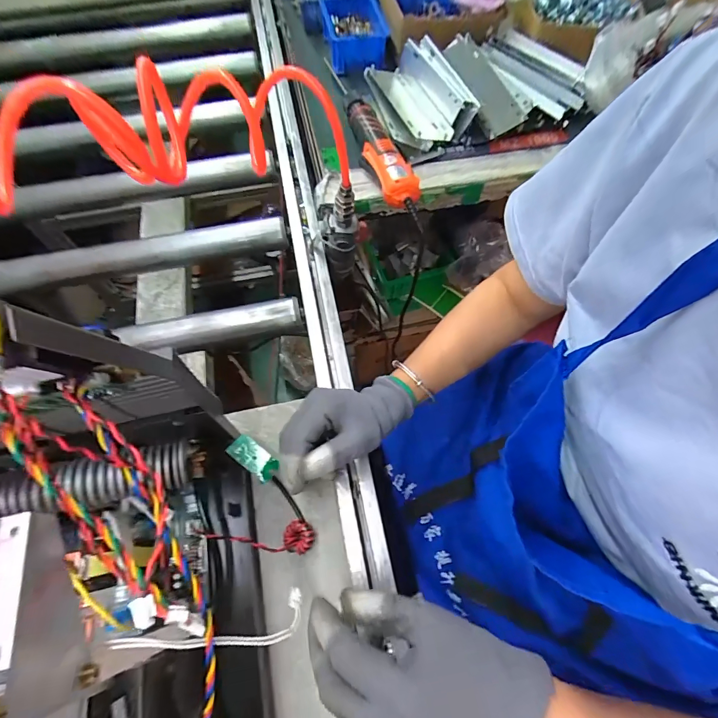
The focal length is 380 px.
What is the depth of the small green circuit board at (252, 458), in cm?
37.7
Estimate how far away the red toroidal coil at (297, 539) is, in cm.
36.7
